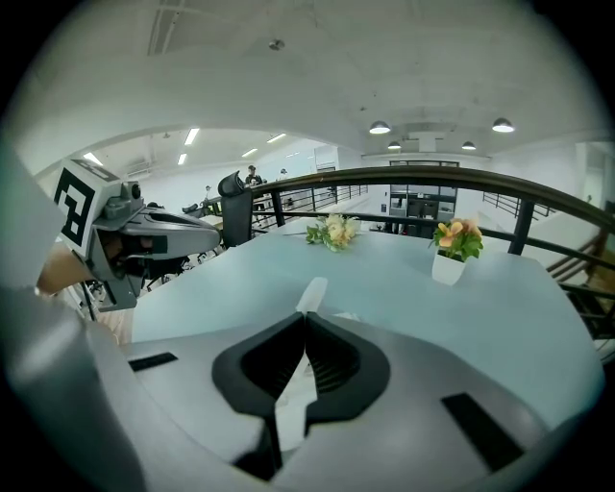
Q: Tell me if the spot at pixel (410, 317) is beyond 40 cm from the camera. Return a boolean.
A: false
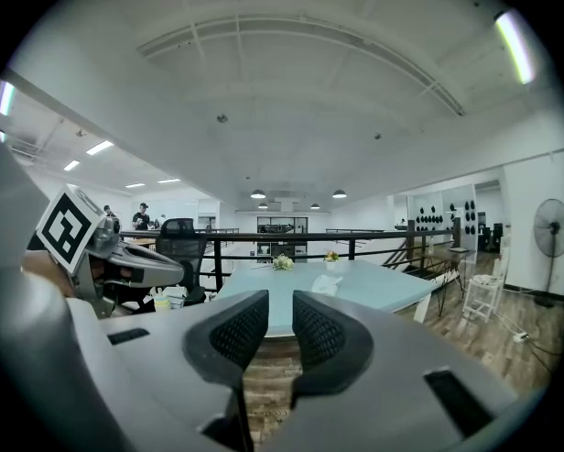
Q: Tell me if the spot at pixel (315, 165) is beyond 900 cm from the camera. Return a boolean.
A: false
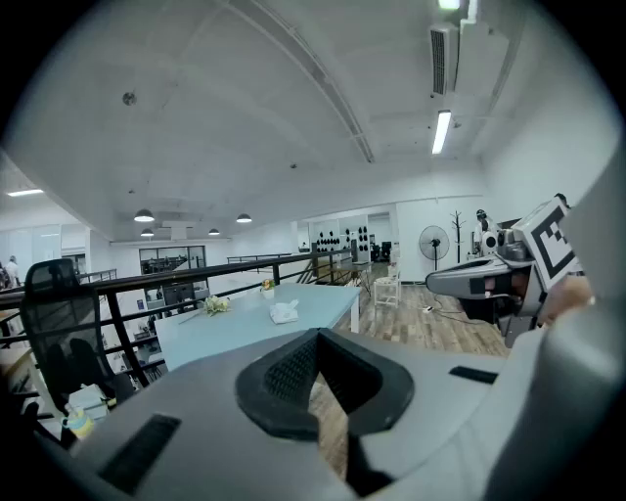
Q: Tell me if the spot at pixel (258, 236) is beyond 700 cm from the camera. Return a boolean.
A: false
